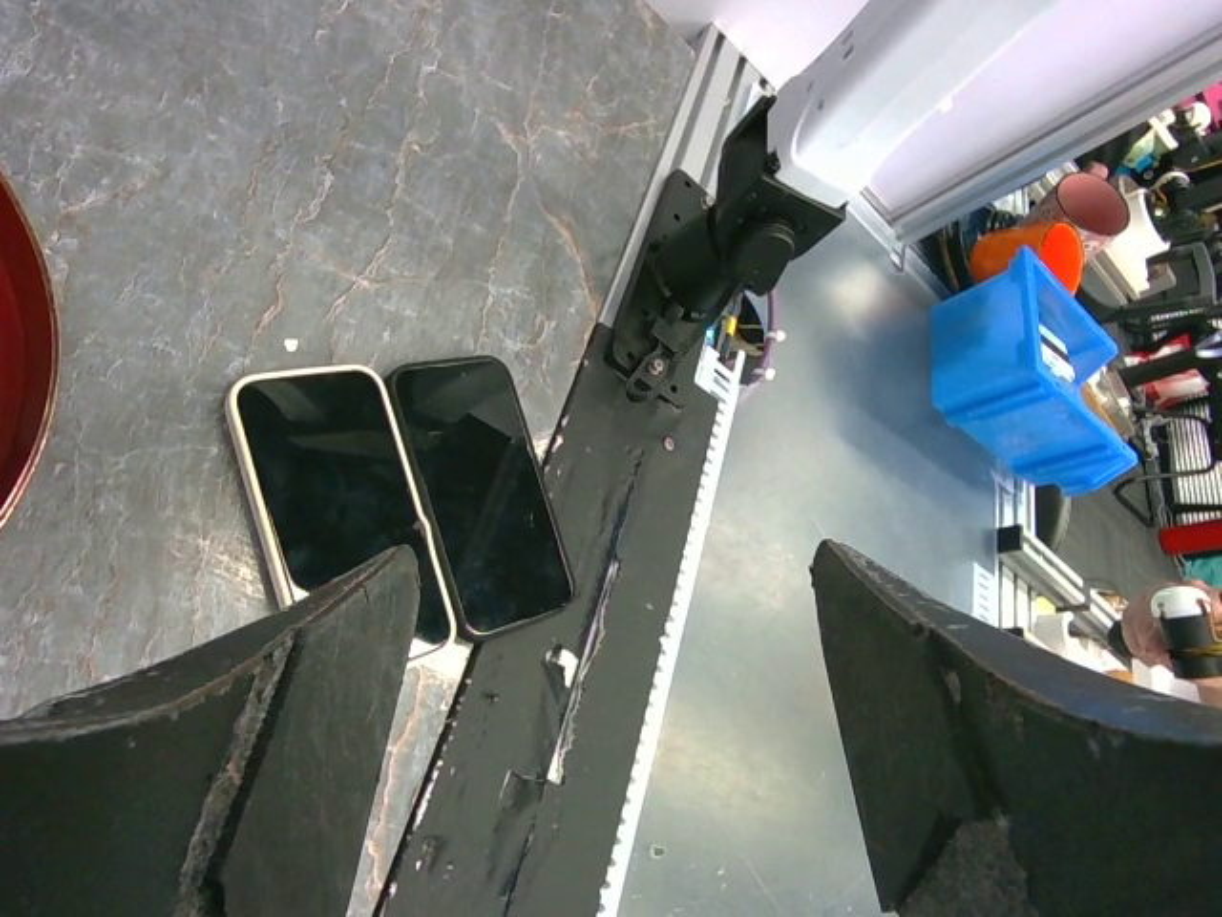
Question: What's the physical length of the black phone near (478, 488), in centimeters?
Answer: 14.7 cm.

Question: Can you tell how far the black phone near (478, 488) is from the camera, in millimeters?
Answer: 400 mm.

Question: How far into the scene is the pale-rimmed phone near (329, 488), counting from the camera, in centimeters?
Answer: 35.0 cm.

